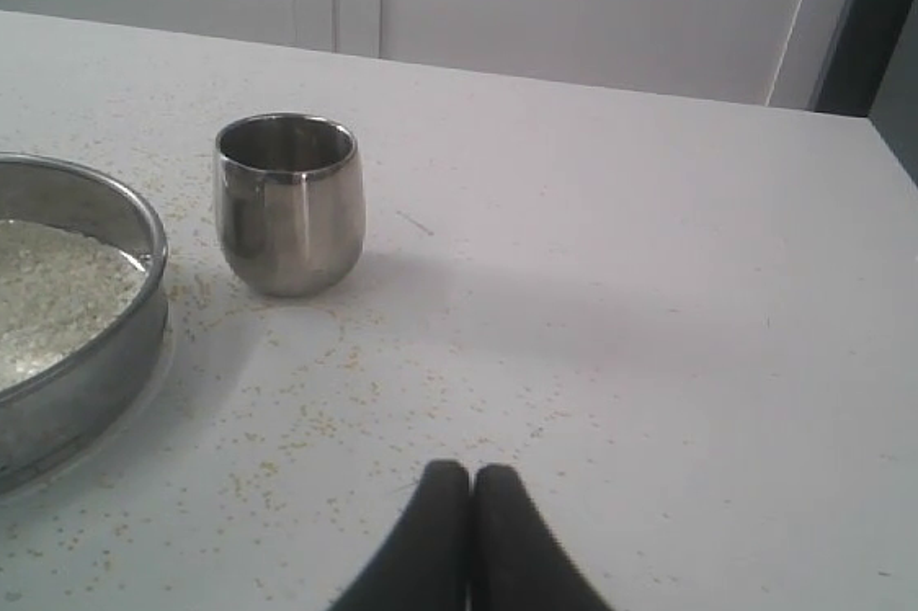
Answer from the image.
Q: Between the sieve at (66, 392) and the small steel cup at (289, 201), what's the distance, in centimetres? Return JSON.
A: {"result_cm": 12.5}
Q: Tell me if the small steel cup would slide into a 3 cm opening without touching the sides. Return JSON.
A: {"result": false}
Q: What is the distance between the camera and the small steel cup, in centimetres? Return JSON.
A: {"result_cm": 36.9}
